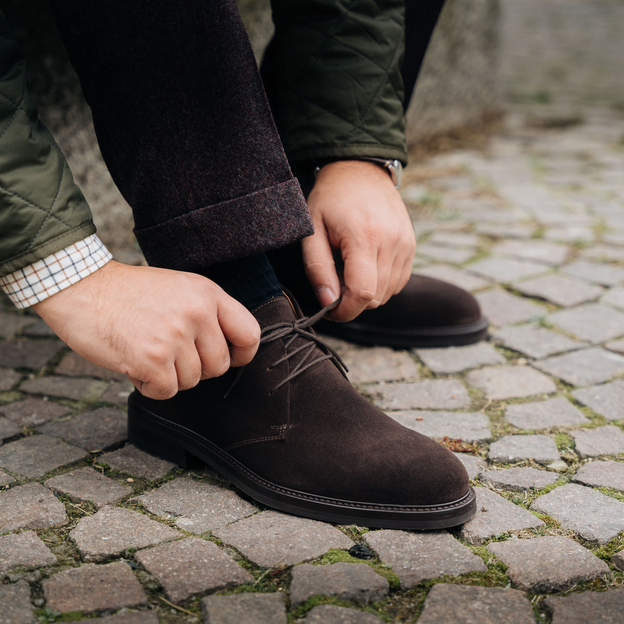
Query: Tell me how wide the brown suede boot at (x=305, y=436) is. (Unit: cm) A rough figure will do.
Result: Width-wise, the brown suede boot at (x=305, y=436) comes in at 12 centimetres.
Query: Tell me the distance between the camera and the shoelace at (x=306, y=347). (Unit: cm) A rough figure will do.
Result: The range from the camera to the shoelace at (x=306, y=347) is 78 centimetres.
Query: Please determine how far apart the shoelace at (x=306, y=347) and the dark rubber sole at (x=275, y=494) are. (Unit: cm) A rough figure will do.
Result: The 3D distance between the shoelace at (x=306, y=347) and the dark rubber sole at (x=275, y=494) comes to 11 centimetres.
